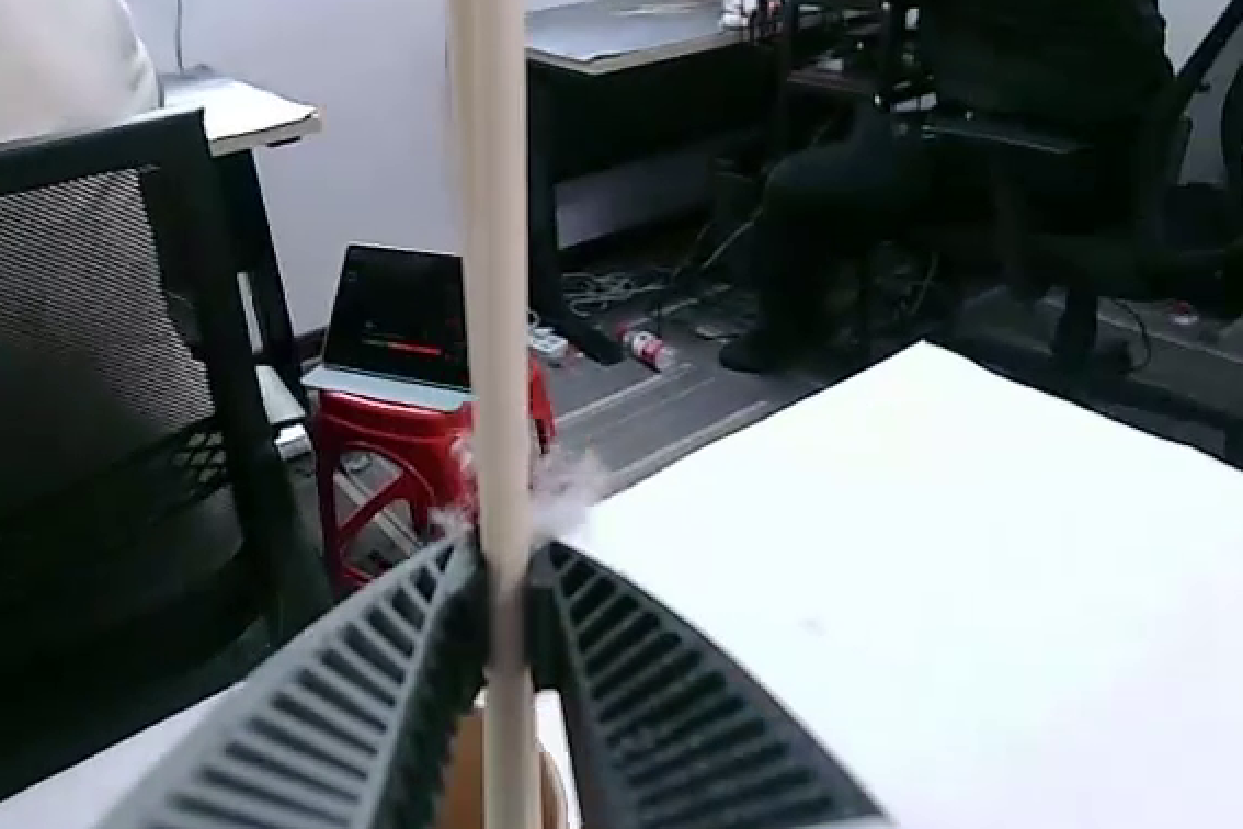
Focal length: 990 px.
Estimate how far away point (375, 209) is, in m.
2.228
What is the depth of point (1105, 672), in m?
0.481
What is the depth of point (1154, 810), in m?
0.414
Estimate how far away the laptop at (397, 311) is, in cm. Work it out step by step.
Real span ≈ 21.3 cm
Endpoints: (384, 401), (407, 251)
Span in the image = √((407 − 384)² + (401 − 251)²) = 152 px
Distance from the camera = focal length × real span ÷ span in the image = 990 × 21.3 ÷ 152 = 138.7 cm
